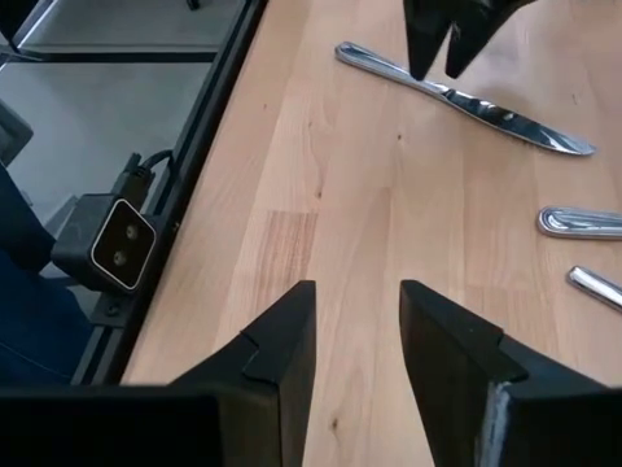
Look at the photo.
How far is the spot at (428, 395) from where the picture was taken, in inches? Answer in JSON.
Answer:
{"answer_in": 3.3}
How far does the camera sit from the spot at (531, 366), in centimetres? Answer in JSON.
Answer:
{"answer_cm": 6.2}
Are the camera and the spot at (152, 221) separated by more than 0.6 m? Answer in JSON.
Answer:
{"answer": false}
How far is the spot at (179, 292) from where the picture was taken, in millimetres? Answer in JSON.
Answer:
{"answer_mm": 268}
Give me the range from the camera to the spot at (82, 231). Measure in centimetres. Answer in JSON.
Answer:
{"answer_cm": 23.0}
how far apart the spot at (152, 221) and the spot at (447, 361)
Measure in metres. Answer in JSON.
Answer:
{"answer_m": 0.257}
